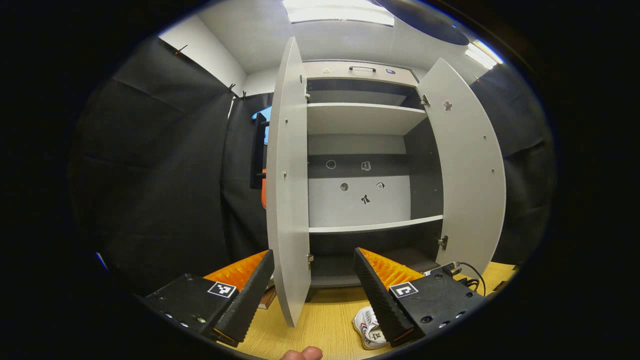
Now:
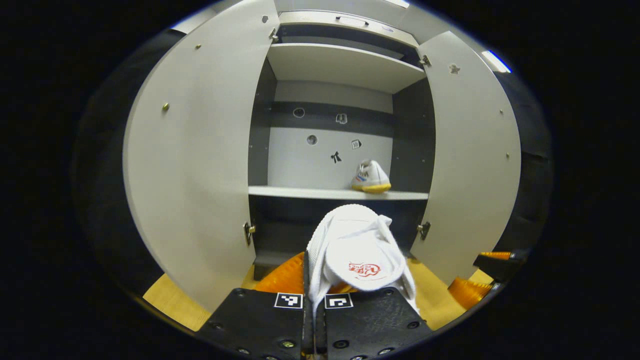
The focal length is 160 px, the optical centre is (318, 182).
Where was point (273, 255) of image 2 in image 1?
[322, 279]
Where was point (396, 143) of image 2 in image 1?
[412, 179]
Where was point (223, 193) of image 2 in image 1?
[300, 231]
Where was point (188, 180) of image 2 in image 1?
[290, 221]
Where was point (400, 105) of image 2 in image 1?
[410, 145]
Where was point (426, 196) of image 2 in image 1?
[441, 216]
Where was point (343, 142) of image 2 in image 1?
[370, 186]
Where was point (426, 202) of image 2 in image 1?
[442, 221]
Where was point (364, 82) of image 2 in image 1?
[379, 131]
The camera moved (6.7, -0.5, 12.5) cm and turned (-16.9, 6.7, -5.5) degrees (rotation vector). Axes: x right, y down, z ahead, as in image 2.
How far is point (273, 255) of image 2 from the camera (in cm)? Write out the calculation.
Same point in image 1: (322, 279)
Lens distortion: too large to triangulate
Depth by eye ≈ 39.9 cm
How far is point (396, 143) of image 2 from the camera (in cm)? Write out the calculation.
Same point in image 1: (412, 179)
Lens distortion: too large to triangulate
Depth by eye ≈ 55.7 cm
